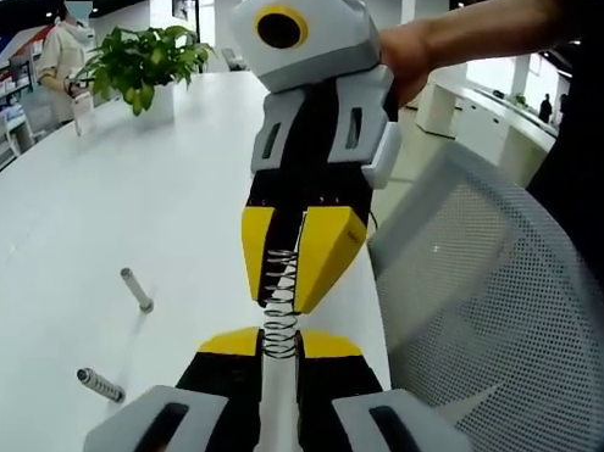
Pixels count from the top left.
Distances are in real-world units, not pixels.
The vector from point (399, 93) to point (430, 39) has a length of 0.07 metres.
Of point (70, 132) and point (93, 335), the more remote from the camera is point (70, 132).
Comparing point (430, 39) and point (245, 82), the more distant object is point (245, 82).
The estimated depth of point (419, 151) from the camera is 2.73 metres.
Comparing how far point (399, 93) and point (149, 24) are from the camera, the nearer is point (399, 93).
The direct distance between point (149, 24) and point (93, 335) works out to 6.45 metres.
